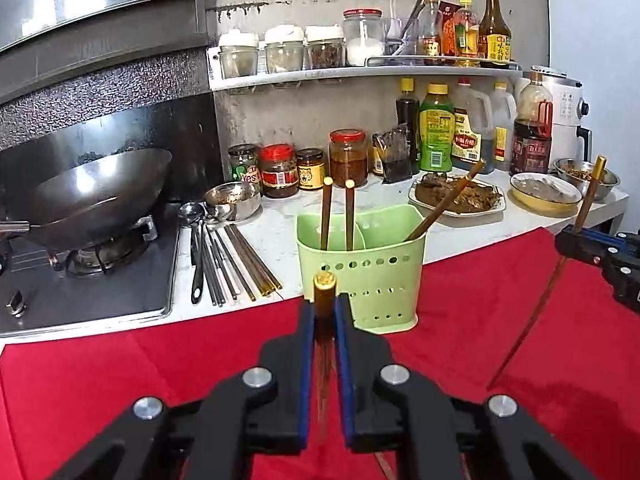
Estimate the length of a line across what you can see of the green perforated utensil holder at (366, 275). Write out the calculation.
Actual span ≈ 13.3 cm
Edges: (301, 276), (422, 266)
Span in pixels = √((422 − 301)² + (276 − 266)²) = 121 px
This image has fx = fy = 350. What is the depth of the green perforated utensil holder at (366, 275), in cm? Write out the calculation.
Depth = focal length × actual span ÷ span in pixels = 350 × 13.3 ÷ 121 = 38.5 cm
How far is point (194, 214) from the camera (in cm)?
71.3
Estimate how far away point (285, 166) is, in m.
0.783
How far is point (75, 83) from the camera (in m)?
0.604
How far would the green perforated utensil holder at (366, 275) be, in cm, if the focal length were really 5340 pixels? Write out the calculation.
Depth = focal length × actual span ÷ span in pixels = 5340 × 13.3 ÷ 121 = 587.0 cm
